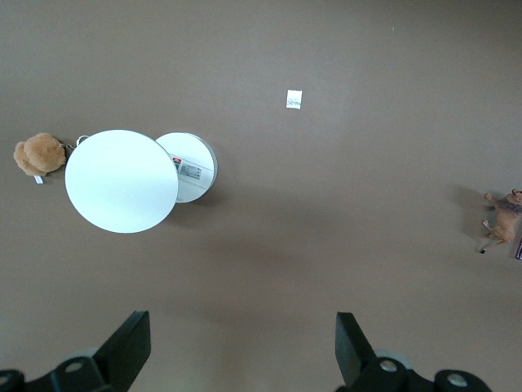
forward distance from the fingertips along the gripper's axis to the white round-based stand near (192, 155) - 36.9 cm
